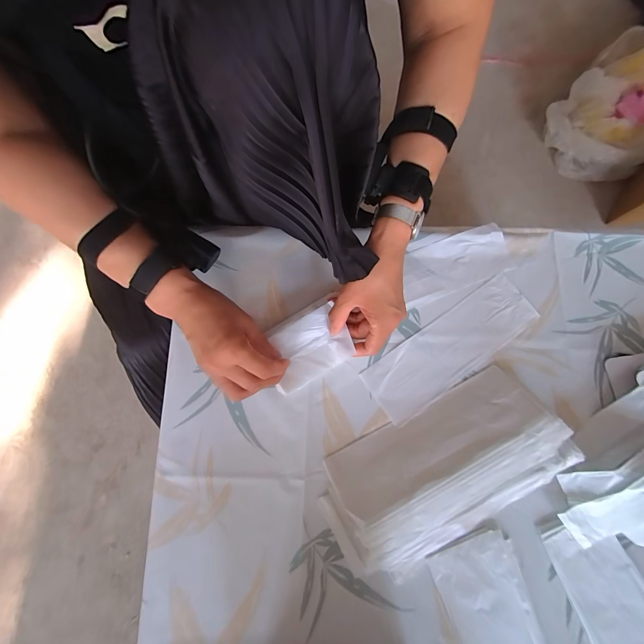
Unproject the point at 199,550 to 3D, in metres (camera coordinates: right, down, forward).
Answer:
(-0.143, 0.267, 0.349)

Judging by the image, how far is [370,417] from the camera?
380mm

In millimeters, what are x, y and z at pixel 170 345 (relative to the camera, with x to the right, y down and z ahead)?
(-202, 32, 398)

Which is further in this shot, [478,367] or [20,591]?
[20,591]

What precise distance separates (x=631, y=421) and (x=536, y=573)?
214 millimetres

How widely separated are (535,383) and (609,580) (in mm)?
227

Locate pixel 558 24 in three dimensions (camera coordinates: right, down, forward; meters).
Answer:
(1.080, -1.362, 1.365)

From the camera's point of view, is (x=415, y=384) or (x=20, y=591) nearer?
(x=415, y=384)

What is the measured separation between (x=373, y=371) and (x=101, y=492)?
33.05 inches

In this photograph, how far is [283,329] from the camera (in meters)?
0.38

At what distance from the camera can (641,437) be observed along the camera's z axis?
0.35m

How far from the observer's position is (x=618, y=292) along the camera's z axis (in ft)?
1.39

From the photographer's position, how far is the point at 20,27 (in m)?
0.19

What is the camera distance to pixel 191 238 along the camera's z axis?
34.7 cm

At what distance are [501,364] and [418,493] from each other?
19.6 cm

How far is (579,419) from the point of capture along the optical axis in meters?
0.38

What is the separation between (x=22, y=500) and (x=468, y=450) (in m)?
1.11

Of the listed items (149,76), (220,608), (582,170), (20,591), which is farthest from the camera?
(582,170)

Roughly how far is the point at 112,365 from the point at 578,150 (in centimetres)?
157.1

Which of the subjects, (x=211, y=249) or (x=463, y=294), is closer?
(x=211, y=249)

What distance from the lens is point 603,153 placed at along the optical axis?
90.7 centimetres

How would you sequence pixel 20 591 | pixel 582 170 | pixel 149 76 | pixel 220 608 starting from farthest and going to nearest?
1. pixel 582 170
2. pixel 20 591
3. pixel 220 608
4. pixel 149 76

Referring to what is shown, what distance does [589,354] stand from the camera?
0.40 metres
